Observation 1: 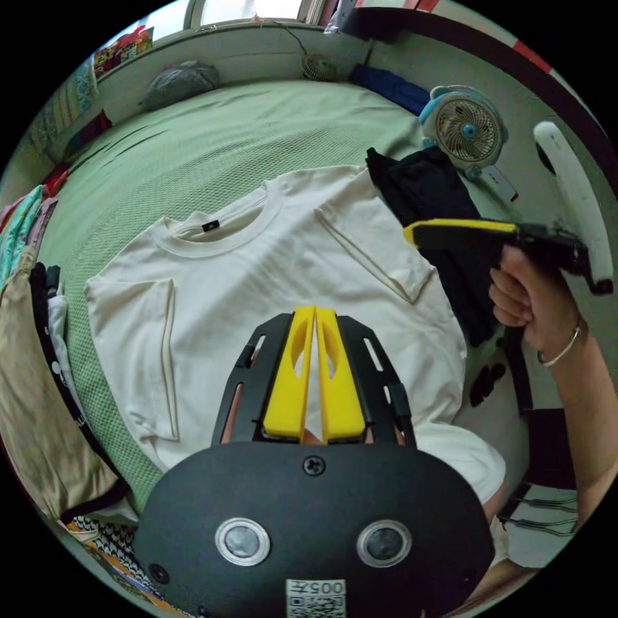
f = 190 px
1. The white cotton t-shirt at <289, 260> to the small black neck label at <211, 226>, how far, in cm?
12.0 cm
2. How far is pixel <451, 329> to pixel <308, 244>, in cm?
24.7 cm
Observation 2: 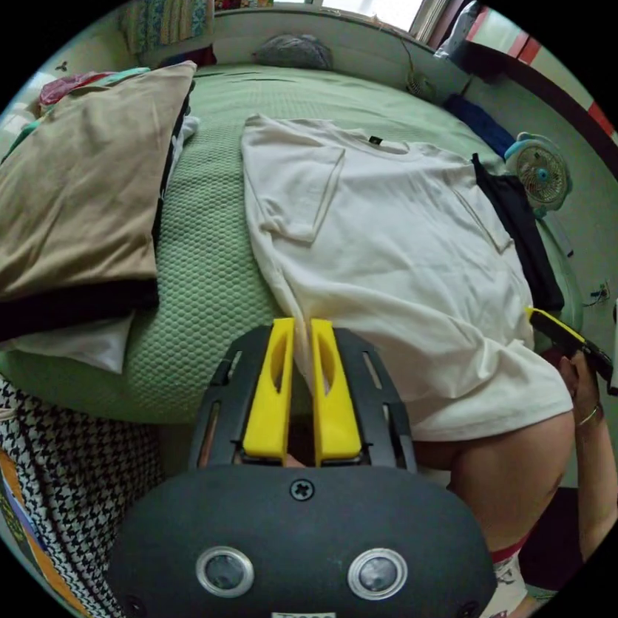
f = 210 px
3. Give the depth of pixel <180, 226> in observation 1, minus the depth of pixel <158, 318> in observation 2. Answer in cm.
5.7 cm
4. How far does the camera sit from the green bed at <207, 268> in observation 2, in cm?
19.2 cm
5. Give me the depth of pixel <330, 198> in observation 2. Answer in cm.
23.6 cm
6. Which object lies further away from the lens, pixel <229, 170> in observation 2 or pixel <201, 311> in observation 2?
Pixel <229, 170> in observation 2
